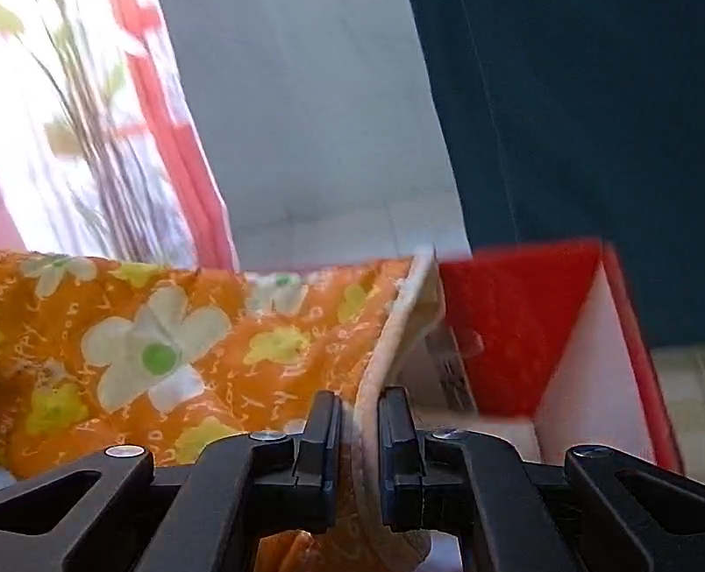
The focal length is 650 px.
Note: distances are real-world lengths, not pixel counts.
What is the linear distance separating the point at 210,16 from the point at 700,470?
6.134ft

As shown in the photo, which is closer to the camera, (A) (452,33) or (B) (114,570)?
(B) (114,570)

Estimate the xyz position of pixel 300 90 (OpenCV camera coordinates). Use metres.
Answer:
(-0.159, -0.588, 1.912)

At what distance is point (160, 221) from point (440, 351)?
70.4 cm

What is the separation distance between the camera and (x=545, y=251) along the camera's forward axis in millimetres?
269

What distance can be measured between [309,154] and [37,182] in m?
1.350

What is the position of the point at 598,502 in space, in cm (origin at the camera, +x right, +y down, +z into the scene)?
(3.1, 2.8, 7.6)

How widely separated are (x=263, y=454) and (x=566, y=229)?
0.329 meters

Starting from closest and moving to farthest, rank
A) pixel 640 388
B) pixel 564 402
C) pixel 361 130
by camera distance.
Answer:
pixel 640 388
pixel 564 402
pixel 361 130

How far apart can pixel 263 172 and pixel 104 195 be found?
1.240 m

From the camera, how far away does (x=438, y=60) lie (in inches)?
14.16

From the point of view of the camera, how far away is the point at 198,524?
7.1 cm

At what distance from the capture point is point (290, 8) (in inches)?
70.72

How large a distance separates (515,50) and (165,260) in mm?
703

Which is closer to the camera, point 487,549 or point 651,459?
point 487,549

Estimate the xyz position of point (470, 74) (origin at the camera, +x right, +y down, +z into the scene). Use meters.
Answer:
(0.067, -0.120, 0.355)

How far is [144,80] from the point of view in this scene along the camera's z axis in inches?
34.67

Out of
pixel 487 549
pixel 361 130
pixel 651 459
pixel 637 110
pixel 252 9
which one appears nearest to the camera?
pixel 487 549

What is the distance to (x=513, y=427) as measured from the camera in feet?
1.015

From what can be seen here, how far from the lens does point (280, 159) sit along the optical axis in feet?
6.608

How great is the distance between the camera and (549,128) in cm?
35.3

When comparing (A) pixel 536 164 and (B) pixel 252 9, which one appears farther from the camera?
(B) pixel 252 9

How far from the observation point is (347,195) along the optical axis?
2.060 metres
